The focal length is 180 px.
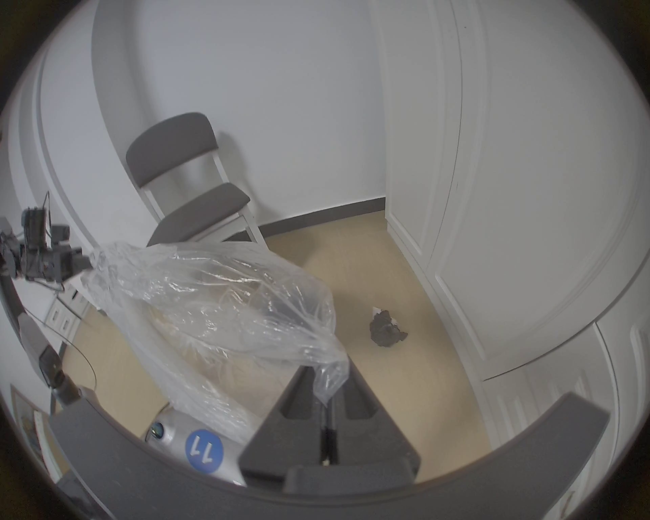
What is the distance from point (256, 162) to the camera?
0.77 meters

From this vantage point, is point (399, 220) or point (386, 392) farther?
point (399, 220)

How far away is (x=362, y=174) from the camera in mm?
894

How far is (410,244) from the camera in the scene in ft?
2.17

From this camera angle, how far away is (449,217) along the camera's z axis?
1.291 ft

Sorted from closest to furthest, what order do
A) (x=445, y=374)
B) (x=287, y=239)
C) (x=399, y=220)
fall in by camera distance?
(x=445, y=374)
(x=399, y=220)
(x=287, y=239)

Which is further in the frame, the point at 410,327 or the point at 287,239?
the point at 287,239

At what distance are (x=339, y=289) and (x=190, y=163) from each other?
0.98 m

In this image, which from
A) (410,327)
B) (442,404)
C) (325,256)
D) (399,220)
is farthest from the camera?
(325,256)

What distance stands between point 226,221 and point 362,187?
2.482ft

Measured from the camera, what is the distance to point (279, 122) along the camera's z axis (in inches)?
25.91

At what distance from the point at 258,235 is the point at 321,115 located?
2.045ft

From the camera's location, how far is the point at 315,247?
3.058ft

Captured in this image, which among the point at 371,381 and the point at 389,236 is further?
the point at 389,236

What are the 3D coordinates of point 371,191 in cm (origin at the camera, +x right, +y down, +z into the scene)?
(27.1, -40.5, 96.9)

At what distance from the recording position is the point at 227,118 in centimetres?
59.3

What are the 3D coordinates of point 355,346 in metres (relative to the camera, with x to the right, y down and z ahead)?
(0.102, 0.291, 0.552)

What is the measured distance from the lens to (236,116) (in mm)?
600

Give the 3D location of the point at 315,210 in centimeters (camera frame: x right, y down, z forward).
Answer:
(-5.8, -29.6, 101.2)

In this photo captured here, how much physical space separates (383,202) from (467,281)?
2.546ft

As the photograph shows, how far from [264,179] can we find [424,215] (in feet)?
2.53

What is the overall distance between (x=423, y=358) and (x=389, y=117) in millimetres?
841

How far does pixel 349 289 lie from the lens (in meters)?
0.71
